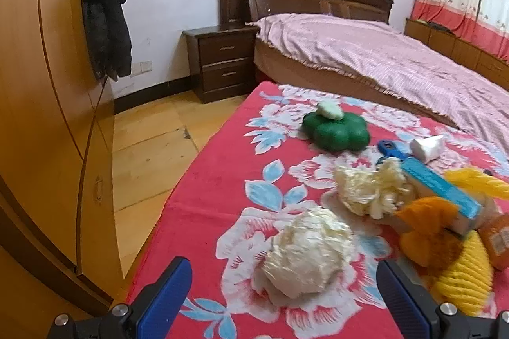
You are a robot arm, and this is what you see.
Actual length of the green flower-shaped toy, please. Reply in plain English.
I'd guess 9.2 centimetres.
